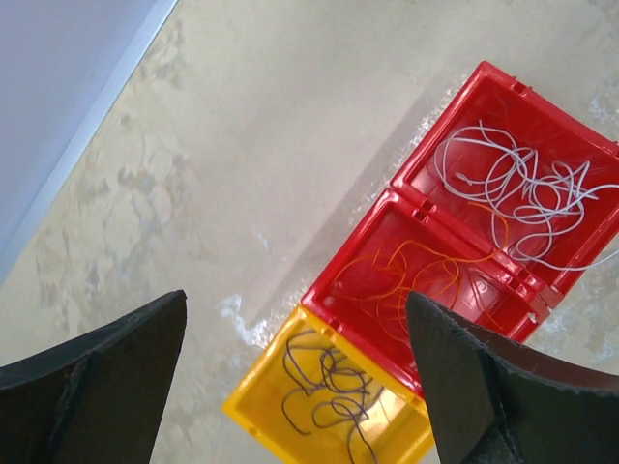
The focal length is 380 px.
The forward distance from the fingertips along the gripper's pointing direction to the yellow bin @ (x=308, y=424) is 2.5 centimeters.
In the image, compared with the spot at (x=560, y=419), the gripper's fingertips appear higher.
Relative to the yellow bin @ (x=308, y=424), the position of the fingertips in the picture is higher.
